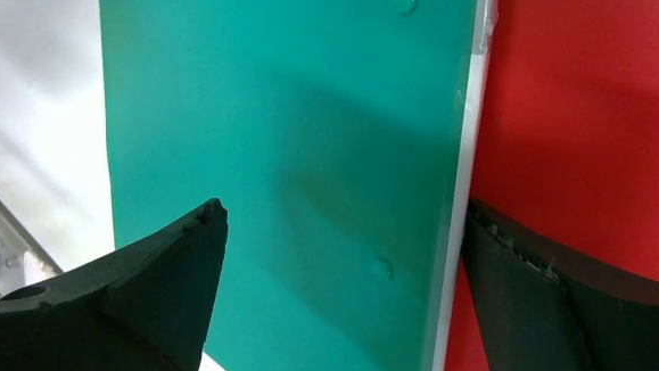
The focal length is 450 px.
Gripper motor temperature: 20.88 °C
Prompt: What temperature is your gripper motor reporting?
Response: My gripper motor is reporting 20.88 °C.

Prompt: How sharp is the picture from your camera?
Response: Slightly soft and blurry

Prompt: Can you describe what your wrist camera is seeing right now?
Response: My two black gripper fingers reach in from the lower corners, on either side of a flat teal-green panel with a pale strip along its right edge. A red surface lies to the right, and a white area is visible on the left.

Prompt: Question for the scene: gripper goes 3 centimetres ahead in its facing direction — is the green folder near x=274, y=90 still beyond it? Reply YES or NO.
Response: YES

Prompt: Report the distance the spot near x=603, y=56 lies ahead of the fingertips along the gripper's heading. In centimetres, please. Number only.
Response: 1.0

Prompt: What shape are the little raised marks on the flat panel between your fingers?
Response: Small and round

